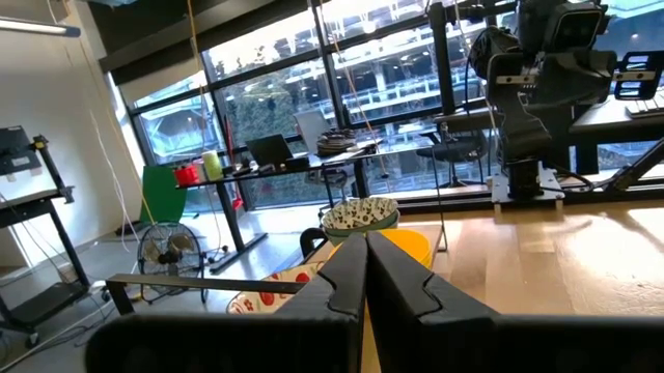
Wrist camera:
pixel (132,57) camera range: 3.7 metres.
Euclidean pixel (115,163)–pixel (132,57): 1.2 metres.
closer: pixel (623,248) or pixel (397,56): Pixel (623,248).
camera-to-pixel (103,87) distance: 3.8 metres.
